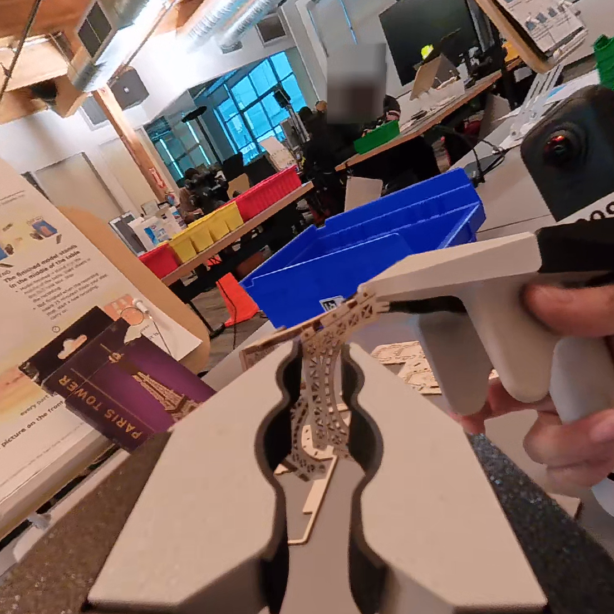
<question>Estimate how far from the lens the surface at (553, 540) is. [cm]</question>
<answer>It's roughly 6.6 cm from the lens.</answer>
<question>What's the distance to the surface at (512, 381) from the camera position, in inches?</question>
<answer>It's about 6.1 in away.</answer>
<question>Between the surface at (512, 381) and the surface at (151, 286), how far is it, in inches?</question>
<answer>My estimate is 16.9 in.</answer>
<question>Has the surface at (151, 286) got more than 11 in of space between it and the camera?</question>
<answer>Yep.</answer>
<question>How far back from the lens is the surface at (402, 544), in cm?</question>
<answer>Roughly 6.5 cm from the viewpoint.</answer>
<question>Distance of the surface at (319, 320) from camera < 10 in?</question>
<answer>Yep.</answer>
